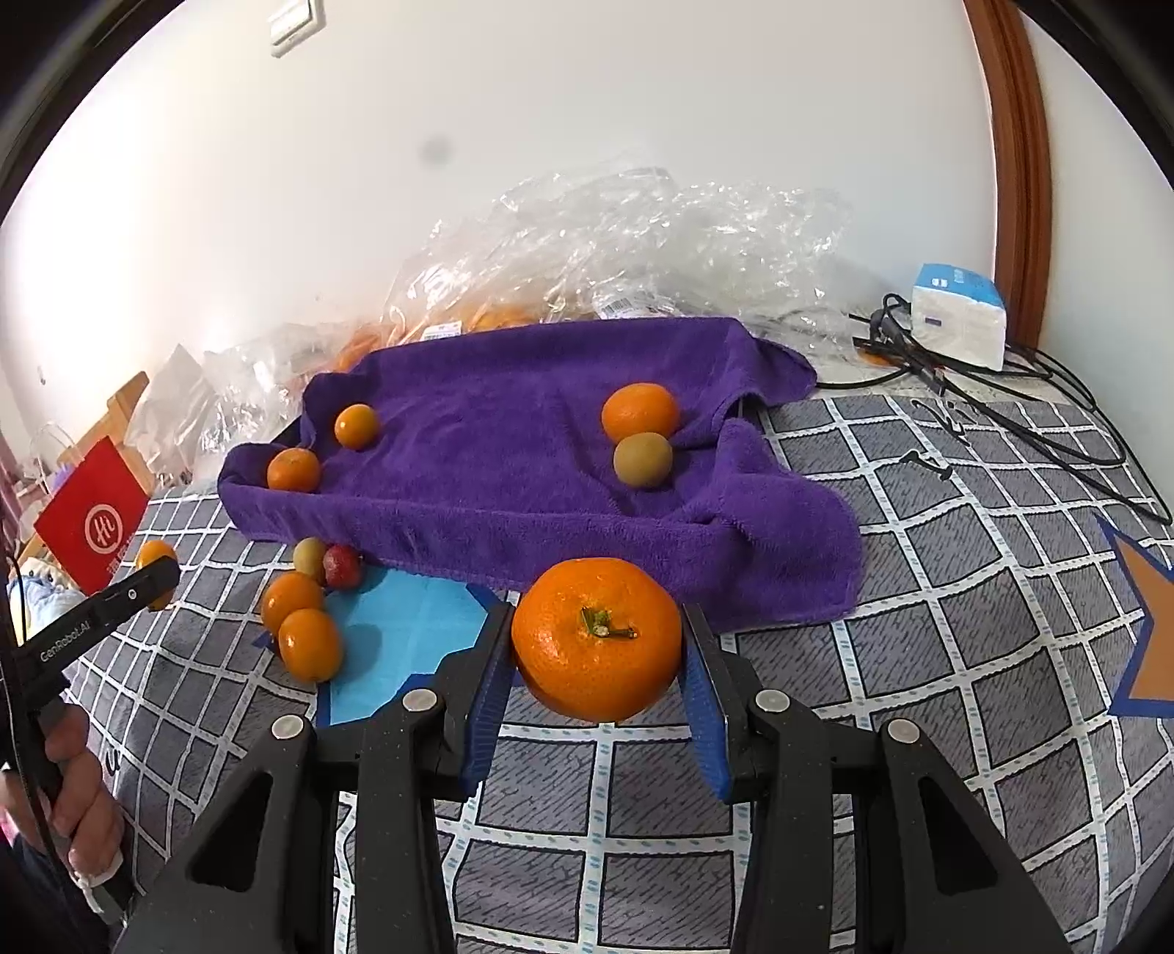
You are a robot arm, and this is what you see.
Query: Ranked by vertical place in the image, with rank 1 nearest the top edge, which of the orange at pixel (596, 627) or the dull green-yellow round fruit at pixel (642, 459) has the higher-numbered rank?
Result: the orange
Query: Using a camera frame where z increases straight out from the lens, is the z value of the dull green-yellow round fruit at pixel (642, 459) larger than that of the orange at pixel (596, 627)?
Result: yes
